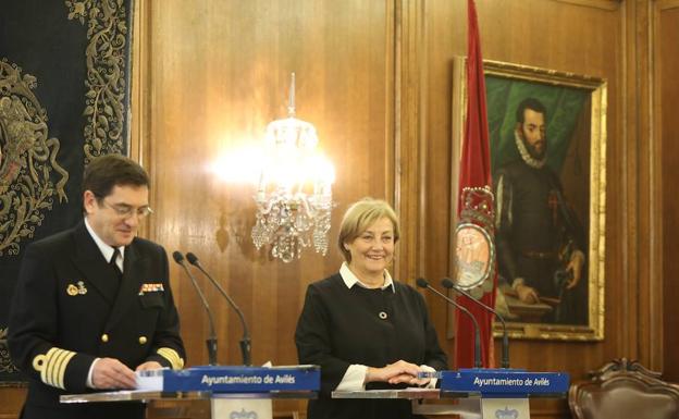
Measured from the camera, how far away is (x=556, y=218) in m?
7.55

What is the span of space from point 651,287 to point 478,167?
6.41 ft

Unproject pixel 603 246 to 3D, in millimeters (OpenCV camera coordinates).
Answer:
(1755, 246, 7680)

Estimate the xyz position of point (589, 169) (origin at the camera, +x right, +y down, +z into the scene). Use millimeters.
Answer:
(1664, -268, 7695)

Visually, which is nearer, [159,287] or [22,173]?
[159,287]

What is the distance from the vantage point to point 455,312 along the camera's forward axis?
6.60 meters

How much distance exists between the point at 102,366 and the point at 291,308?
9.28 ft

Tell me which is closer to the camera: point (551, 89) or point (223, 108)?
point (223, 108)

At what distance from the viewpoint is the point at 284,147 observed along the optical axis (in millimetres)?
6398

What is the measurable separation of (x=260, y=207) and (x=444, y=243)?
1295 mm

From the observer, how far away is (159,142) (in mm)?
6207

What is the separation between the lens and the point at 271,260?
648 cm

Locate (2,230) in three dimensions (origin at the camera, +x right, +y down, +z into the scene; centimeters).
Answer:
(-168, 10, 577)

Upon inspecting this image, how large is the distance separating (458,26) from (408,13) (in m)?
0.37

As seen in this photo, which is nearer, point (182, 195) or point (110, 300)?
point (110, 300)

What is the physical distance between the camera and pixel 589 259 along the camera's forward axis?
25.1 feet

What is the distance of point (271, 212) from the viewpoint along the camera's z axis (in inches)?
251

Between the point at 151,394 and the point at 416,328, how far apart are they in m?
1.69

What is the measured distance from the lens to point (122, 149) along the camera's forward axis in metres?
6.09

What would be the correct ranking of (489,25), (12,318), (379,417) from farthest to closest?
(489,25) > (379,417) > (12,318)

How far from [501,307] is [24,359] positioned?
4.00 m

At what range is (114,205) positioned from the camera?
401 centimetres

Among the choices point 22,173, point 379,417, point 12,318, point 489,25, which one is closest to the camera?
point 12,318
